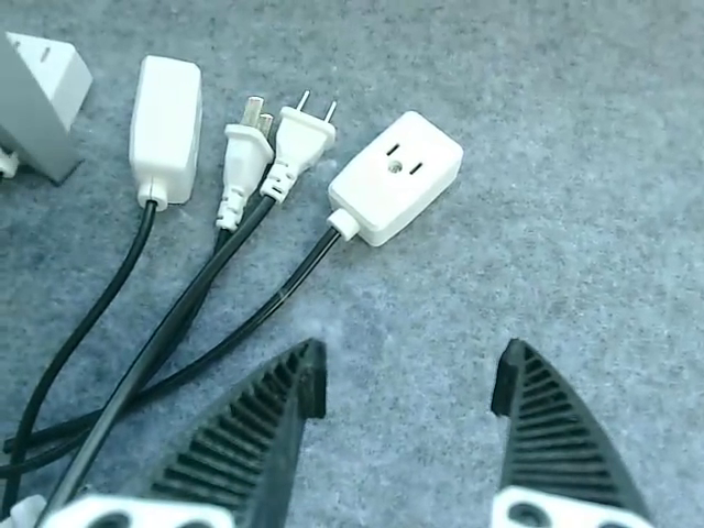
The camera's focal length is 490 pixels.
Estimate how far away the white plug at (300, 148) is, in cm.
18.8
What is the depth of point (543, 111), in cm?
22.4
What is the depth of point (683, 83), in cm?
23.6
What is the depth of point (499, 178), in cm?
20.9
